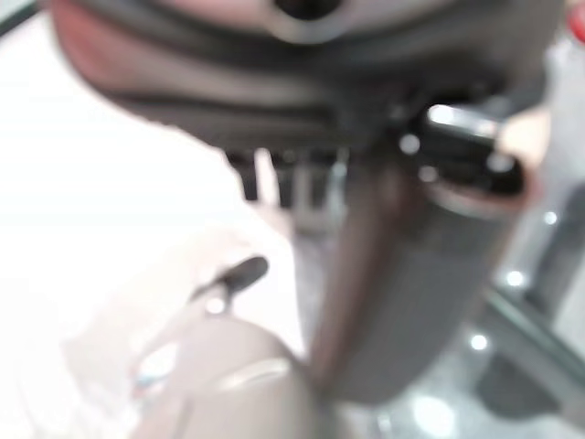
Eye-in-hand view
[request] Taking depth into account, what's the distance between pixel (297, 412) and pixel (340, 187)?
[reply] They're about 9.1 cm apart.
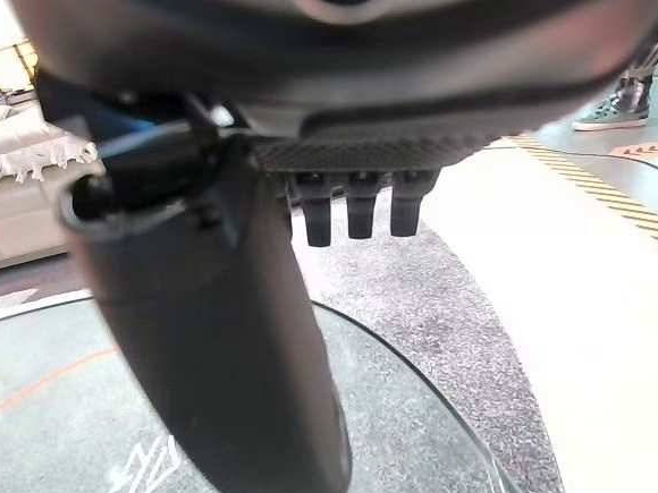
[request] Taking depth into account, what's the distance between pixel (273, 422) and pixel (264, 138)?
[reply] They're about 5.1 cm apart.
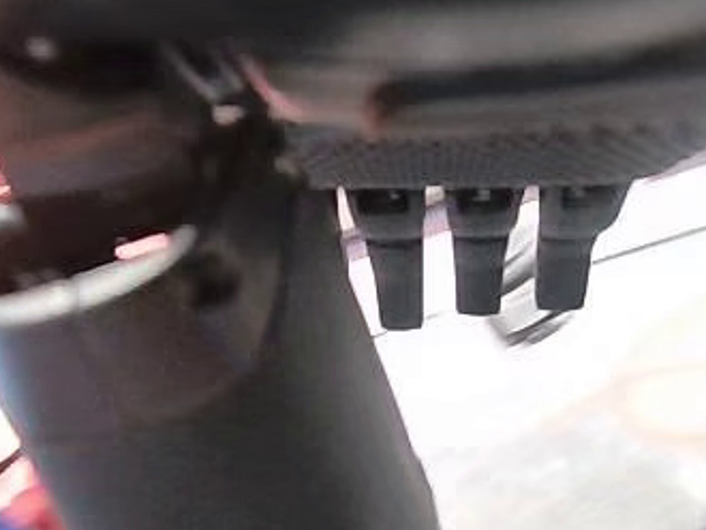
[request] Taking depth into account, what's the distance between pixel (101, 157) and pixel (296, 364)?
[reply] They're about 2.3 cm apart.
